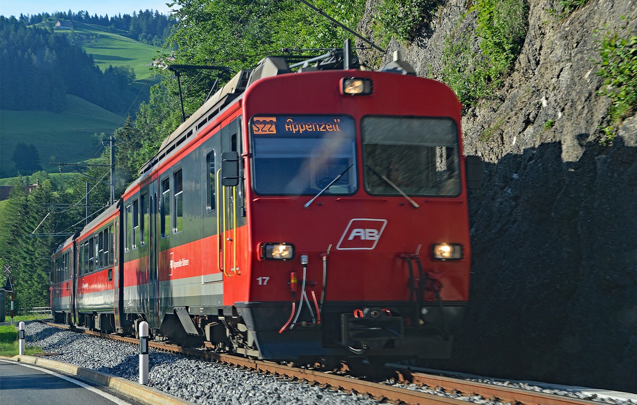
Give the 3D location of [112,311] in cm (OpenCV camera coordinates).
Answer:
(-513, 270, 1886)

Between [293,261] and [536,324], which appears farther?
[536,324]

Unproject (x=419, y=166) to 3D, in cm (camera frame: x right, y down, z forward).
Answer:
(118, -42, 887)

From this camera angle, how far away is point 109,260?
1928 centimetres

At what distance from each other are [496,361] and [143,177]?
784 cm

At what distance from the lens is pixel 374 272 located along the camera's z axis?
28.2ft

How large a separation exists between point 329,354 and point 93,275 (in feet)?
50.0

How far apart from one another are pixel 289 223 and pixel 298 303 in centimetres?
89

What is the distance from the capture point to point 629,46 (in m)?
9.34

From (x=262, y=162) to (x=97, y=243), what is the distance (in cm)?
1430

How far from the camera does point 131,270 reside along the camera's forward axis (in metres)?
16.2

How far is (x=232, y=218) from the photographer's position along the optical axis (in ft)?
29.5

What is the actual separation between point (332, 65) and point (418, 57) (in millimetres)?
8177

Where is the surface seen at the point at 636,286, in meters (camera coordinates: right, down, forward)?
(3.53, 0.93, 8.40)

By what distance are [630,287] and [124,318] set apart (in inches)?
493

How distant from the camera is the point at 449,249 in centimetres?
871

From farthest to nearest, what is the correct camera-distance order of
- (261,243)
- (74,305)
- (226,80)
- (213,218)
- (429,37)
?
(226,80)
(74,305)
(429,37)
(213,218)
(261,243)

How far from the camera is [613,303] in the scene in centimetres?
860

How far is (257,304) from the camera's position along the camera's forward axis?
8.33m

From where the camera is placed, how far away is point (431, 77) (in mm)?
16750

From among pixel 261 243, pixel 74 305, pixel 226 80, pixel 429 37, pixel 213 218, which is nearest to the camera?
pixel 261 243

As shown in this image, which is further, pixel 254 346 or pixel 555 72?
pixel 555 72
